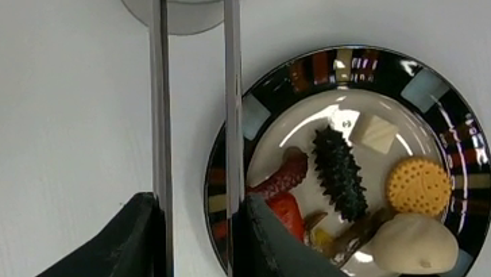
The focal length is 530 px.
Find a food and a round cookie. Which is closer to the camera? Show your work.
Food: pixel (413, 245), depth ≈ 36.4 cm
Round cookie: pixel (420, 184), depth ≈ 40.3 cm
Depths: 36.4 < 40.3
Closer: food
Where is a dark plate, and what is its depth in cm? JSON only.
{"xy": [383, 77], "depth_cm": 39.8}
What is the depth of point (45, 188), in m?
0.41
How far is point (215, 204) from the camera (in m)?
0.39
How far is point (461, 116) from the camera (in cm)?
39.9
